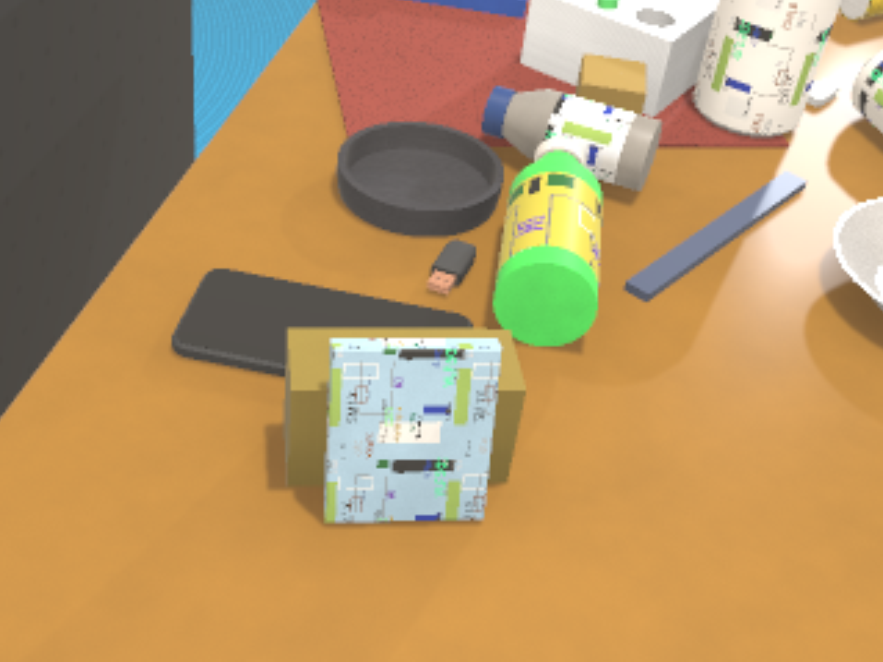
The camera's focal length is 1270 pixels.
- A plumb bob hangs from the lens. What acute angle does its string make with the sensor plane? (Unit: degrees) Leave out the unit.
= 38
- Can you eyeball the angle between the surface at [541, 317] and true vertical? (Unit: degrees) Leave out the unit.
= 0
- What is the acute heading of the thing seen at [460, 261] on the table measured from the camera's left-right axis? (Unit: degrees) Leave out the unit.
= 70
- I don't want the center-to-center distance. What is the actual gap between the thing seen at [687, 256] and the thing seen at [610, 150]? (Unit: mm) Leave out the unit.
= 46
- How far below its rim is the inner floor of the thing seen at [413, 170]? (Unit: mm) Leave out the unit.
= 16
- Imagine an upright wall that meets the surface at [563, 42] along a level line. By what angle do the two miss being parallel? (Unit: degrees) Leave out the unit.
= 0
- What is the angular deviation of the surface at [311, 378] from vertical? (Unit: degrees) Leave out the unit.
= 87
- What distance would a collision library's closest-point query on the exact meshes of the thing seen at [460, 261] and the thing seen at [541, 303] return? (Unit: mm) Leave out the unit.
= 17
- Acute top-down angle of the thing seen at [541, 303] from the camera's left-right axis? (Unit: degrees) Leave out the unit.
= 83
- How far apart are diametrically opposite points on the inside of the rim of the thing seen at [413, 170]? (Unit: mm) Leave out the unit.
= 89
